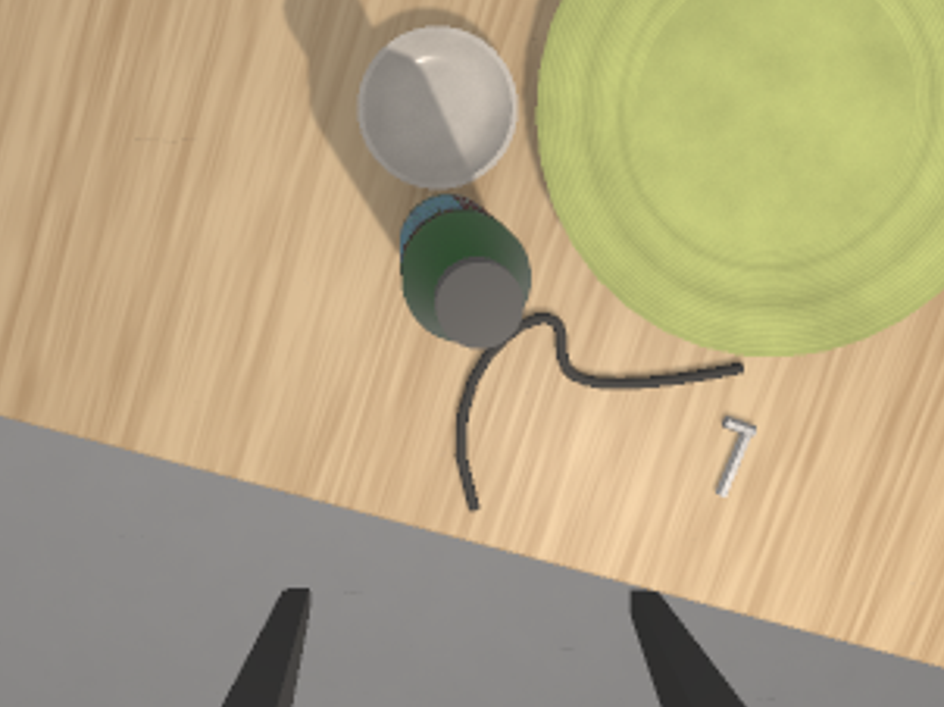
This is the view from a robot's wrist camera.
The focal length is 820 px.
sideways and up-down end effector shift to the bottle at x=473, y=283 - right: 9 mm and up: 24 mm
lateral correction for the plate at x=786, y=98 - right
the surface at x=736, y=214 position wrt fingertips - right: 162 mm, up: 22 mm and forward: 307 mm
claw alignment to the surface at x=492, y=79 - right: 28 mm and up: 94 mm
